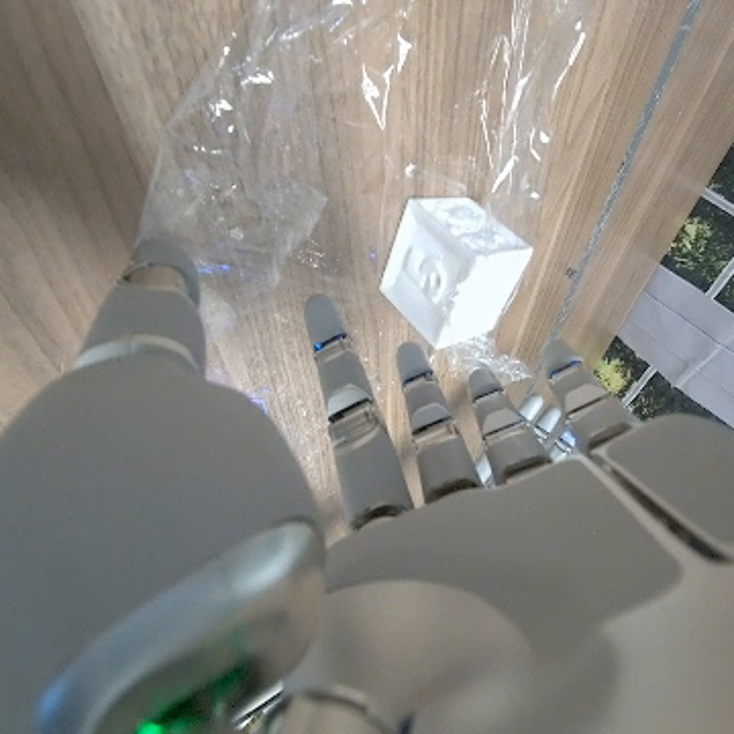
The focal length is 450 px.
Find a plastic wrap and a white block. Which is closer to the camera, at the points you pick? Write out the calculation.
Plastic wrap: at (368, 102), depth ≈ 18.5 cm
White block: at (457, 257), depth ≈ 22.5 cm
Compare the depths: 18.5 < 22.5
Closer to the camera: plastic wrap
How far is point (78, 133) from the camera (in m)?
0.13
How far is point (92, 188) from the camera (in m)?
0.14
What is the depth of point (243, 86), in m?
0.15
